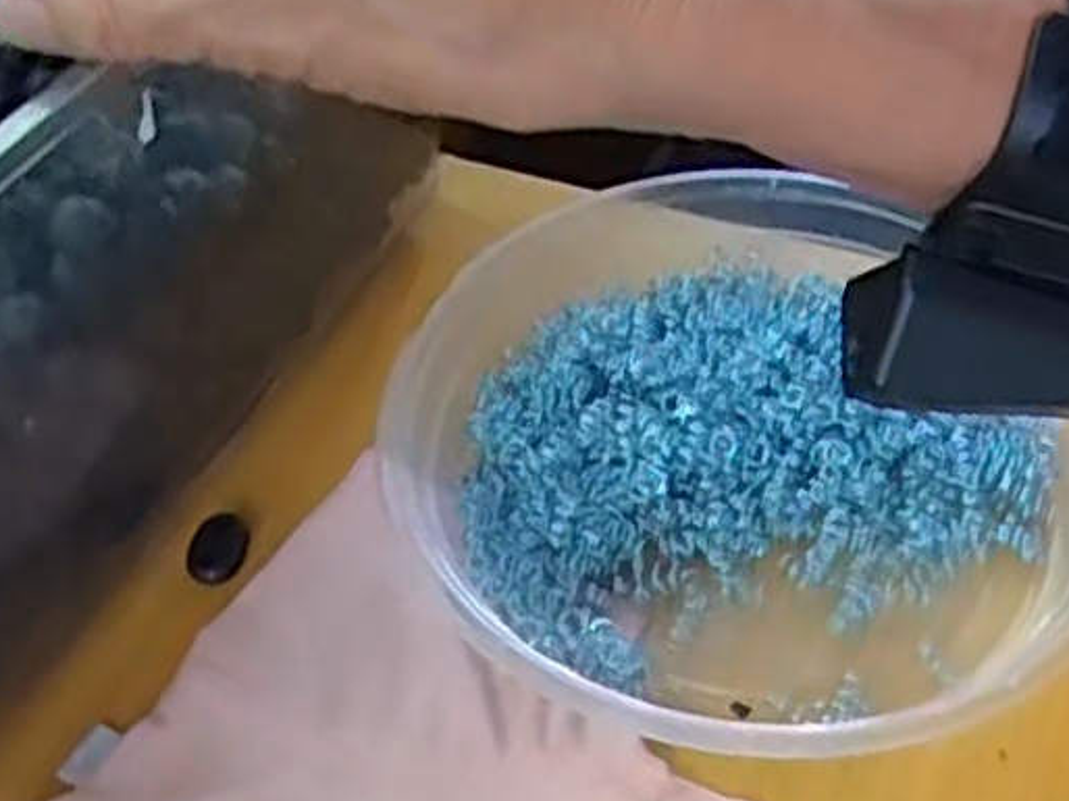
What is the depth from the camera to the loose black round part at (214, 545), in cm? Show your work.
Edges: (218, 512), (218, 586)
Physical size across the view ≈ 2.1 cm
Size in pixels = 586 - 512 = 74 px
Focal length ≈ 1270 px
Distance = focal length * physical size / size in pixels = 1270 * 2.1 / 74 = 36.0 cm
